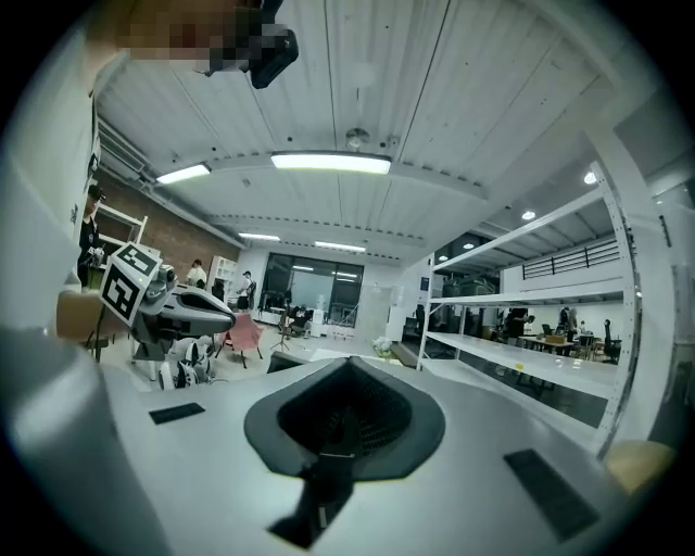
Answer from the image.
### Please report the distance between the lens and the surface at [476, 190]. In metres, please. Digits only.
1.62

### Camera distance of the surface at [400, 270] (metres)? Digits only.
5.16

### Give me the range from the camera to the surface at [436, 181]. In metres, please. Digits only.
1.63

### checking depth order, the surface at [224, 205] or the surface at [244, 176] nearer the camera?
surface at [244, 176]

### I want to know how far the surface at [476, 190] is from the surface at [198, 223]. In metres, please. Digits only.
5.82

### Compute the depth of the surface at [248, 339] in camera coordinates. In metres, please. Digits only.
2.20

